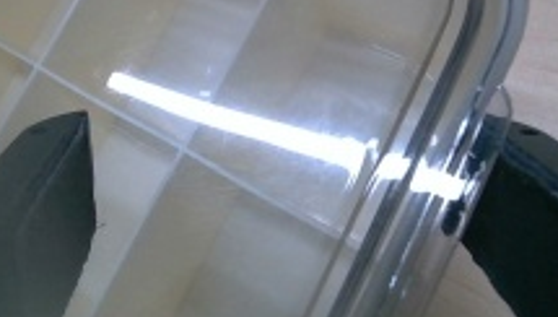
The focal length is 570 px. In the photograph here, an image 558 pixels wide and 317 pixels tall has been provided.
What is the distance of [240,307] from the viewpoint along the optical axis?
0.586ft

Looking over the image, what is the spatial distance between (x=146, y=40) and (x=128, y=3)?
1.8 cm

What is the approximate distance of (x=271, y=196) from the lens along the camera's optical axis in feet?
0.599

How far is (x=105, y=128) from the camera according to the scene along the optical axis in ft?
0.664

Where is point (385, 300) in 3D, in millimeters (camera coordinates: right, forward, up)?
(17, 97, -23)

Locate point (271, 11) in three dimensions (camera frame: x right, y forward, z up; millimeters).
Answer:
(-2, 151, 40)

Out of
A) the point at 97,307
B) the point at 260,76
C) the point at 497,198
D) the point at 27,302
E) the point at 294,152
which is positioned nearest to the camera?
the point at 27,302

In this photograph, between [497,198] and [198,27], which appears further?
[198,27]

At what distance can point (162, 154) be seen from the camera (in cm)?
19.6

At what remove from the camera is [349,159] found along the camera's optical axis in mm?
179

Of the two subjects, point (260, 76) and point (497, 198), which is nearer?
point (497, 198)

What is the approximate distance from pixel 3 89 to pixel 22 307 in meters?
0.173

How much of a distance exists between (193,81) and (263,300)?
78 millimetres

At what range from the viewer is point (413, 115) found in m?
0.101

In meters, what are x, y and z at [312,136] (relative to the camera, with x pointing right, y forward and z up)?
(0.010, 0.183, 0.007)

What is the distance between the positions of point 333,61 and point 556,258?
11.7cm

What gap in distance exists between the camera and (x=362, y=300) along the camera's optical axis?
96 millimetres

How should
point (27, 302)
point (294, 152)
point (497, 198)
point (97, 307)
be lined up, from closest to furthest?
1. point (27, 302)
2. point (497, 198)
3. point (97, 307)
4. point (294, 152)

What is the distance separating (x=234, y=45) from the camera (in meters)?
0.196

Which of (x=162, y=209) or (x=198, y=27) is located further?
(x=198, y=27)

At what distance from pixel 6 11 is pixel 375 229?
17.1 centimetres

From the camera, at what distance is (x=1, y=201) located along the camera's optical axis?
0.225 ft

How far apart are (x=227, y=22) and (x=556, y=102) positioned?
107mm
